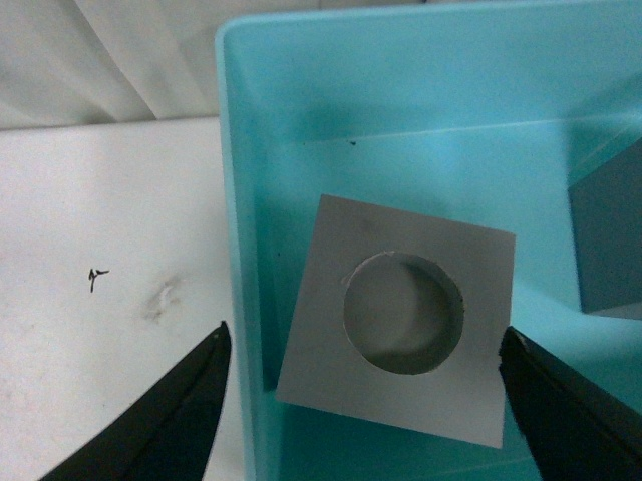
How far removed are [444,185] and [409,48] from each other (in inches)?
3.85

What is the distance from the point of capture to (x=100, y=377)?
23.1cm

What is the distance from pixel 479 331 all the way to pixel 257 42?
0.544 feet

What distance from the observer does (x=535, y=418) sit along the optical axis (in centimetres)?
8.6

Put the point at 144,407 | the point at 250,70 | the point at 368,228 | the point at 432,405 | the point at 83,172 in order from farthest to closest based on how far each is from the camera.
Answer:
the point at 83,172
the point at 250,70
the point at 368,228
the point at 432,405
the point at 144,407

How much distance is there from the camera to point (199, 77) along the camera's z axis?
23.5cm

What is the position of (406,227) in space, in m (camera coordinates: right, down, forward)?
(0.037, -0.008, 0.175)

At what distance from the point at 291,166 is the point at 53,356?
0.185 m

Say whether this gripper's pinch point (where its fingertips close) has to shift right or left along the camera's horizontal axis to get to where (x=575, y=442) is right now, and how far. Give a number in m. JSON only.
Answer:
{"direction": "right", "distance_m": 0.039}

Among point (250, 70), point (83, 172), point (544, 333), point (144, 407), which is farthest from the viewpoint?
point (83, 172)

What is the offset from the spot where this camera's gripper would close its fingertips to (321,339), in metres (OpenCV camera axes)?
(-0.009, 0.016, 0.058)

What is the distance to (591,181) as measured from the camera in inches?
9.95

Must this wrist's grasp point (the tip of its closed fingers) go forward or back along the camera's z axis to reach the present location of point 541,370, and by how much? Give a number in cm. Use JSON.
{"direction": "back", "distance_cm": 1.8}

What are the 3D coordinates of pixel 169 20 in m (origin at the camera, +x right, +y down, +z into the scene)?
(-0.072, -0.107, 0.188)

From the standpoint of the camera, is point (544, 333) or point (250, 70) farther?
point (544, 333)

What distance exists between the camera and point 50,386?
22.9 cm

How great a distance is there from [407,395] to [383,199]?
0.143 meters

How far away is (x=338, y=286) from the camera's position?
0.166m

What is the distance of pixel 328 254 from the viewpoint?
0.558ft

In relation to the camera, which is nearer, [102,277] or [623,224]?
[623,224]

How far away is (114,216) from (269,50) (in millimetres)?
149

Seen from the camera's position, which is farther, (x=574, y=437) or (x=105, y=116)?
(x=105, y=116)

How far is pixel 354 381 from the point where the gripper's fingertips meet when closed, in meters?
0.062

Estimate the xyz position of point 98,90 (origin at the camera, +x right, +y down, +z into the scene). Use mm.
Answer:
(-138, -97, 247)

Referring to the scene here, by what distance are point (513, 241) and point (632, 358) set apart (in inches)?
5.77

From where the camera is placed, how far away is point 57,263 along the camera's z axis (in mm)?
251

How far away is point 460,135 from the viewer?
0.285 metres
